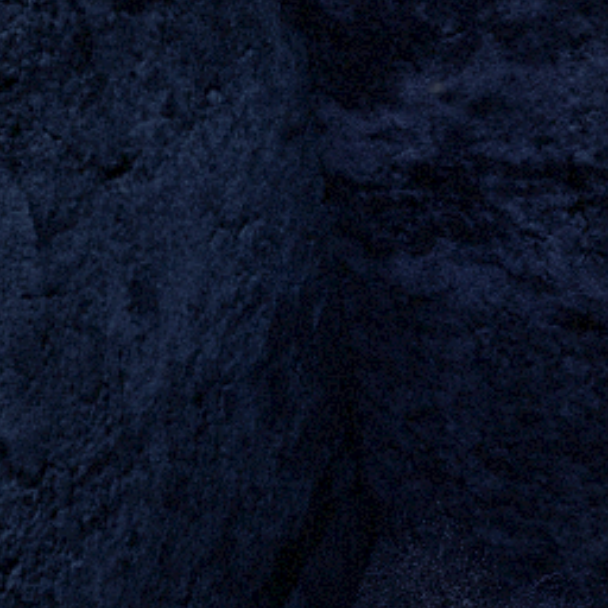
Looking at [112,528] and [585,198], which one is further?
[585,198]

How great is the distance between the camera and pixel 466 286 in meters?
2.58

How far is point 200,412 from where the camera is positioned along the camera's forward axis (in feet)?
7.02

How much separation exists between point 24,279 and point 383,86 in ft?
4.27

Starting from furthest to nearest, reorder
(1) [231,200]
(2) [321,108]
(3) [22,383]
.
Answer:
(2) [321,108] → (1) [231,200] → (3) [22,383]

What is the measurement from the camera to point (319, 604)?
288 centimetres

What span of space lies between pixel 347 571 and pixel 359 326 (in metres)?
0.94

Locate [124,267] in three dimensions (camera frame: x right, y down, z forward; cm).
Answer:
(-39, -10, 183)

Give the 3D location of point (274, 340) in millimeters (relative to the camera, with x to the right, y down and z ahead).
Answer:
(-74, 99, 2439)

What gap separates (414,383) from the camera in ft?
9.41

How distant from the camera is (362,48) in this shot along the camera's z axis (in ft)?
7.78

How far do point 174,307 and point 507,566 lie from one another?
1.84 meters

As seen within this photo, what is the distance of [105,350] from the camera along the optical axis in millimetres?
1806

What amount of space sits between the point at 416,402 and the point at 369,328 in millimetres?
334

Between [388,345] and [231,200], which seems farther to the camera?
[388,345]

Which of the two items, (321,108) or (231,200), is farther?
(321,108)

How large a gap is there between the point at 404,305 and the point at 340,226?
363 mm

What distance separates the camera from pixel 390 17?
2278mm

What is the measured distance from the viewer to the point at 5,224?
60.4 inches

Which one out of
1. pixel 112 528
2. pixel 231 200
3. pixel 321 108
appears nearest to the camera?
pixel 112 528

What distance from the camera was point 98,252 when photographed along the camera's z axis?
1.75m

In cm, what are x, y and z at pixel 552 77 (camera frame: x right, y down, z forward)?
(74, -68, 212)

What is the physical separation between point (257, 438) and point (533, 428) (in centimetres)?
100
